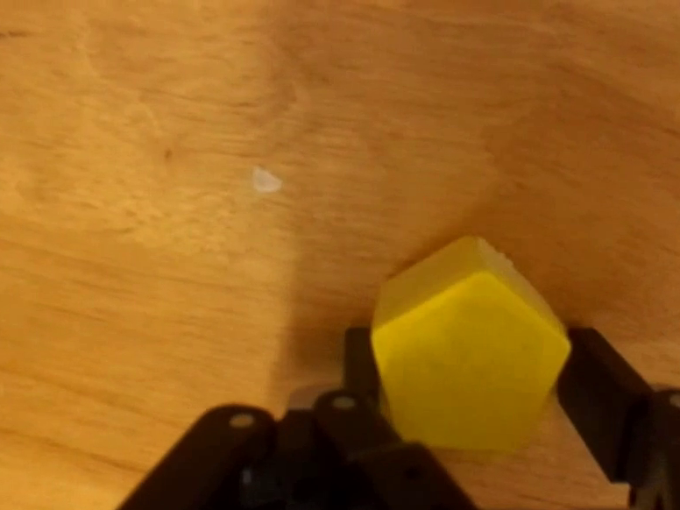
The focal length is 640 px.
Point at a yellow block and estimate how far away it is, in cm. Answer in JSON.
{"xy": [471, 344], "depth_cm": 13.8}
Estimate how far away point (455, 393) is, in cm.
14.3
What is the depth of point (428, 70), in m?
0.149
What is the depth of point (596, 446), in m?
0.142
